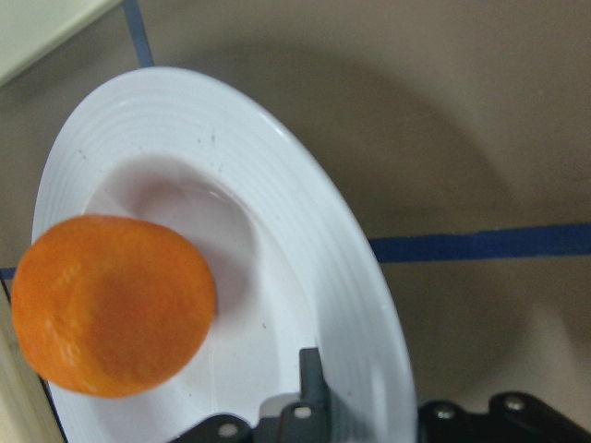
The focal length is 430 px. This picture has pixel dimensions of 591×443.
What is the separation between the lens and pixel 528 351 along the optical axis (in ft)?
0.469

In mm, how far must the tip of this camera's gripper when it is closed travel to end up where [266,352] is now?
27

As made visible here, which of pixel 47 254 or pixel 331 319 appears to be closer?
pixel 331 319

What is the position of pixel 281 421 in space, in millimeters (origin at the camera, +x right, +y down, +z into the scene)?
(-4, 51, 109)

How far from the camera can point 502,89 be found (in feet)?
0.407

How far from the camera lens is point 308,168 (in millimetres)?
109

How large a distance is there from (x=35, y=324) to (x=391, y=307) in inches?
4.57

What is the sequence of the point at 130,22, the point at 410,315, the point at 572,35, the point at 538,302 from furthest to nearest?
the point at 130,22
the point at 410,315
the point at 538,302
the point at 572,35

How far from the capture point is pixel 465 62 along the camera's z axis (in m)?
0.127

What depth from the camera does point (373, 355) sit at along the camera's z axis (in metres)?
0.110

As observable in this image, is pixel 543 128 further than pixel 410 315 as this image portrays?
No

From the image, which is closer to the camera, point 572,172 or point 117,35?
point 572,172

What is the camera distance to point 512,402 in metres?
0.106

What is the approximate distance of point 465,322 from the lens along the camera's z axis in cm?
15.1

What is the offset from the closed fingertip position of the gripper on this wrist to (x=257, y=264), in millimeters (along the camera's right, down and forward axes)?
(-27, -41, 2)

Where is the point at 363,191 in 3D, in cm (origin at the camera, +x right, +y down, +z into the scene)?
(2.4, -1.1, 15.6)

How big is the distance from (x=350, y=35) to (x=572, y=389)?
0.137 metres

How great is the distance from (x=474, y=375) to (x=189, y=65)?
0.165m

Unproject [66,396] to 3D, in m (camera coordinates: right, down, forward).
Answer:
(-0.122, 0.092, 0.226)

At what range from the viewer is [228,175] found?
12.9 cm

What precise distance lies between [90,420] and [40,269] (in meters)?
0.121

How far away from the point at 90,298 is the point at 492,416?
0.124 meters

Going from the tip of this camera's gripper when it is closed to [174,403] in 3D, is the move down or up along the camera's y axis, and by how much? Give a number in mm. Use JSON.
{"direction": "down", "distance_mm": 34}

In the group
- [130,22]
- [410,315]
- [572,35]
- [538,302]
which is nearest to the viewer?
[572,35]

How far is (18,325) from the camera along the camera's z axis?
0.479ft

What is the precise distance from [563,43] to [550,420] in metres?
0.095

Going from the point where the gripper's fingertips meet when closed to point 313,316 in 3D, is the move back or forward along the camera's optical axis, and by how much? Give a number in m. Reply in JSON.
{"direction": "back", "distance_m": 0.037}
